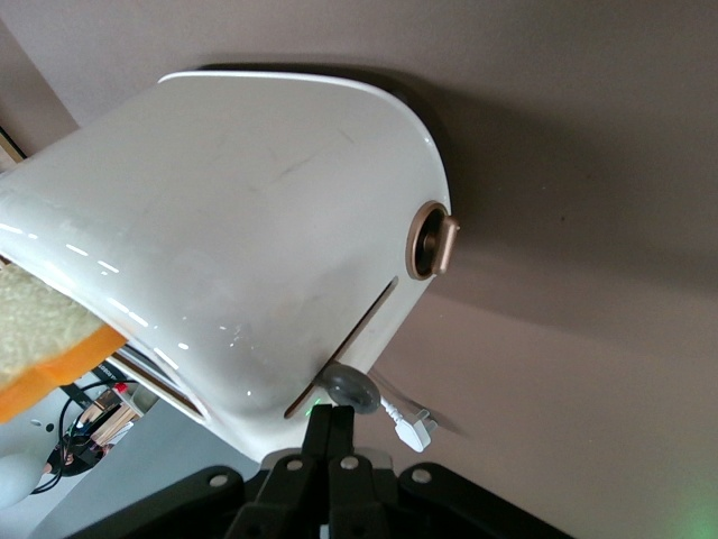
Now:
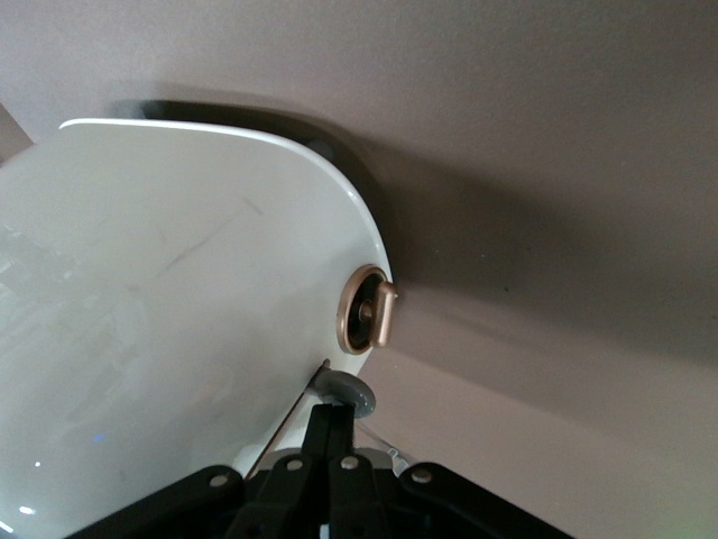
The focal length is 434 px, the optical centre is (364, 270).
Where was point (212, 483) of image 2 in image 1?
on the gripper
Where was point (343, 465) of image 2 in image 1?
on the gripper
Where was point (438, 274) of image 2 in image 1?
[496, 212]
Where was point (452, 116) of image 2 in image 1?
[527, 56]
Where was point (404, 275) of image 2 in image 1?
[463, 218]
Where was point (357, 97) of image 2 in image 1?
[438, 47]
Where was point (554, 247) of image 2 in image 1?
[611, 171]
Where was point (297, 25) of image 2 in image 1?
out of view
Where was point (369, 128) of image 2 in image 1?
[446, 75]
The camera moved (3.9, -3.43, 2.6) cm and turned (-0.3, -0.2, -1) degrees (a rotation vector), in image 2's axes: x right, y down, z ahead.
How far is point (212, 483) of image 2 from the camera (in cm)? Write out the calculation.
Match in image 1: it moves with the camera, so can't triangulate
Estimated depth ~ 10.0 cm
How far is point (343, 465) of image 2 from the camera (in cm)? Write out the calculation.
Match in image 1: it moves with the camera, so can't triangulate
Estimated depth ~ 10.7 cm
